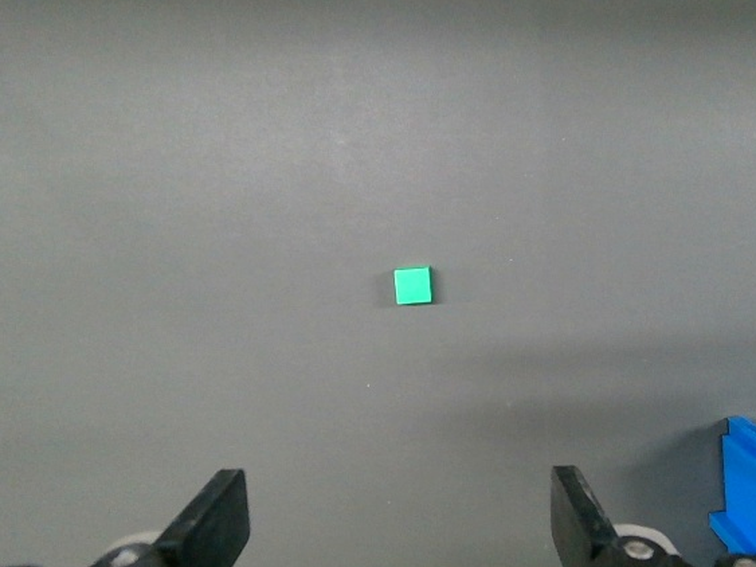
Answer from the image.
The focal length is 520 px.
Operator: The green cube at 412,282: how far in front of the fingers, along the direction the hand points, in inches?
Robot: 15.3 inches
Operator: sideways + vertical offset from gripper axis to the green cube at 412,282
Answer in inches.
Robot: 0.5 inches to the left and 2.0 inches up
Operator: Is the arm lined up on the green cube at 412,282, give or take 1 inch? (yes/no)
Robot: no
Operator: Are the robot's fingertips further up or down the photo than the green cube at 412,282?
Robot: down
